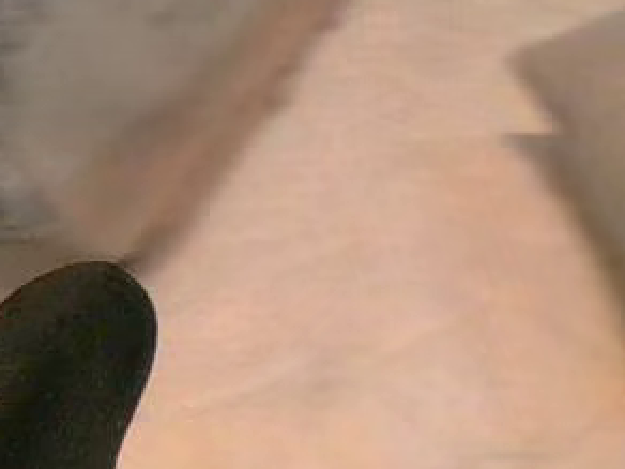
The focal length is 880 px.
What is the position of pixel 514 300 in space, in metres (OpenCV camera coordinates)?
(0.123, 0.041, 0.527)

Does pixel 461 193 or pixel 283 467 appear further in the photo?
pixel 461 193

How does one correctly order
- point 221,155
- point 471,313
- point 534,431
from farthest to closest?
point 221,155 > point 471,313 > point 534,431

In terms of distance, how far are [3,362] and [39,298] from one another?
15 mm

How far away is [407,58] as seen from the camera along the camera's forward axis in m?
0.91

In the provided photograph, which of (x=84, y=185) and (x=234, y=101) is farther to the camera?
(x=234, y=101)

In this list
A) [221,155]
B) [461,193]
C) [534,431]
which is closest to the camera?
[534,431]

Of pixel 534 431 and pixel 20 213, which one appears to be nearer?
pixel 534 431

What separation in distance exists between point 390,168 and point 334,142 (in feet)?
0.26

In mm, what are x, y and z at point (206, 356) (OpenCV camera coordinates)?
(-64, 75, 534)

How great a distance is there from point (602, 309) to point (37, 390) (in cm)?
47.1

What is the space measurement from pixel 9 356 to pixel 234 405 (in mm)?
420

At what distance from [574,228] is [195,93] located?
36.1cm

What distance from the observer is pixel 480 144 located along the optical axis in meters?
0.72

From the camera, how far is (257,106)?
2.799ft

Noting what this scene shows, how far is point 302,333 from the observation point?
536 mm

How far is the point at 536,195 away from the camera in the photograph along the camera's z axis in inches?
24.91

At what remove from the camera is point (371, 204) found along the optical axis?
660 mm

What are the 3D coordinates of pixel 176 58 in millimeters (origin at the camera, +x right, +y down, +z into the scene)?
(-115, -149, 757)

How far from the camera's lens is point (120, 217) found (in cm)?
63.8

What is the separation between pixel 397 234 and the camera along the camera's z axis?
24.24 inches

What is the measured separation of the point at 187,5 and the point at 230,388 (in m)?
0.41

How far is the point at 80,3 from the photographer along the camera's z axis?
64.1cm
